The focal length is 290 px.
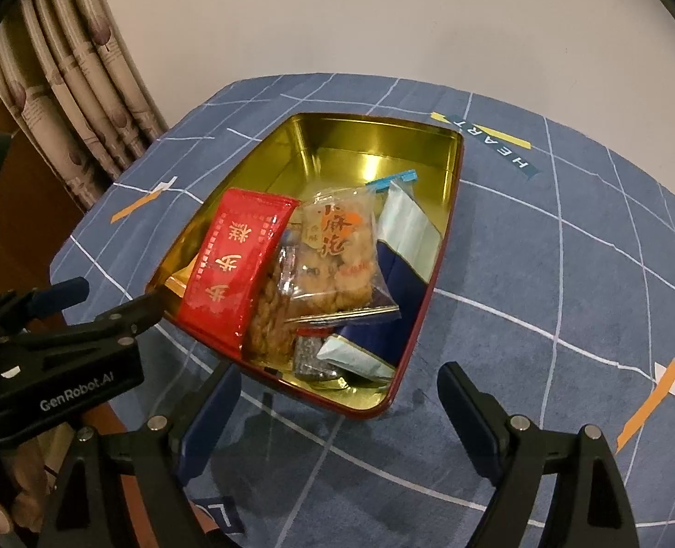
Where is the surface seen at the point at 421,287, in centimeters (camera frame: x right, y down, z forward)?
(5.1, 0.8, 16.7)

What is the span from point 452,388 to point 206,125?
513 mm

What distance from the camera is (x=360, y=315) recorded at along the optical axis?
0.13m

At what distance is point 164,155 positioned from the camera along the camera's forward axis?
384 mm

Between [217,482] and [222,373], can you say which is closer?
[222,373]

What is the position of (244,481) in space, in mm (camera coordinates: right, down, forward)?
(-59, 130, 137)

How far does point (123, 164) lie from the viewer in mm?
737

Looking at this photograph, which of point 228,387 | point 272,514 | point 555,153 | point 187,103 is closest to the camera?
point 228,387

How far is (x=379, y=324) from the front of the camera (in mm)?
140

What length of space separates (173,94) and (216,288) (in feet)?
2.92

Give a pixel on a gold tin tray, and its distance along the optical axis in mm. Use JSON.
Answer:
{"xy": [343, 141], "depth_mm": 273}

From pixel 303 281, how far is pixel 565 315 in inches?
7.53

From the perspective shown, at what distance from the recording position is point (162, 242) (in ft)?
0.79

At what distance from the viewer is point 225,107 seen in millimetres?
442

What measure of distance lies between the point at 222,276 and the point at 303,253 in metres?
0.06

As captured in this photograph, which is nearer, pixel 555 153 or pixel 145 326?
pixel 145 326

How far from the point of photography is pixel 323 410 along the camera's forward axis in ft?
0.52

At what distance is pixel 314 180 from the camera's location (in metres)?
0.27
